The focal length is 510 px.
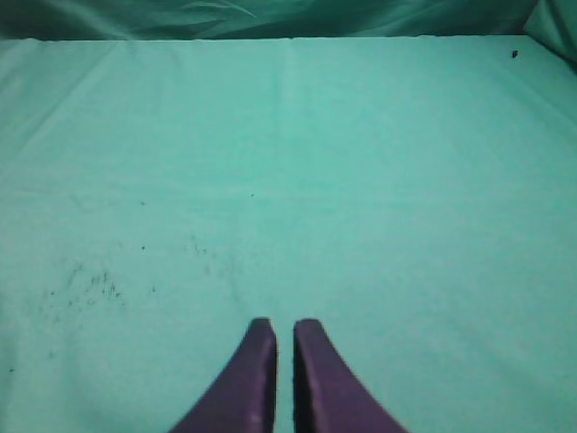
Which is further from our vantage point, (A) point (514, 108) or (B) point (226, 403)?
(A) point (514, 108)

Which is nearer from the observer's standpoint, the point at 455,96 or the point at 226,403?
the point at 226,403

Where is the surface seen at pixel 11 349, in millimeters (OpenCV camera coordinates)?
(-158, 76, 294)

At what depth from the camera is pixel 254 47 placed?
2.132ft

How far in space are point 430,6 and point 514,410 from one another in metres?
0.54

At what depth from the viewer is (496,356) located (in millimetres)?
278

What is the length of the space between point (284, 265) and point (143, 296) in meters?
0.09

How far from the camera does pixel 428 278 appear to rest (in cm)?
32.4

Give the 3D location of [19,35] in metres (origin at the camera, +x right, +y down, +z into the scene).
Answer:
(-0.387, -0.260, 0.730)

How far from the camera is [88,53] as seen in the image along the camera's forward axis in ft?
2.16

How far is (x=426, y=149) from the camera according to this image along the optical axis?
1.459 feet

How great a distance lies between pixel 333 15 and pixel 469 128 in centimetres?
29.3

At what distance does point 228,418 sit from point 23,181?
16.47 inches

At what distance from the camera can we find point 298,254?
34.6 centimetres

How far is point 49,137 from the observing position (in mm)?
486

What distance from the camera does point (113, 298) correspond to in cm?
32.2

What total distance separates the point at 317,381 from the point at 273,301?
9.01 inches

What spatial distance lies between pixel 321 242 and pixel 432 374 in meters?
0.12

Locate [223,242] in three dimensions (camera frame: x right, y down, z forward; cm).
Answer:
(-4.6, 1.8, 35.9)

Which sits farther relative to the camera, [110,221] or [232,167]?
[232,167]

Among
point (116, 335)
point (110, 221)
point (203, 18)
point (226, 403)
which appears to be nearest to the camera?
point (226, 403)

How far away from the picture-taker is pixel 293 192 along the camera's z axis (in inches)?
15.84

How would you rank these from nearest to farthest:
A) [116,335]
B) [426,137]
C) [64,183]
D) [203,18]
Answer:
[116,335], [64,183], [426,137], [203,18]
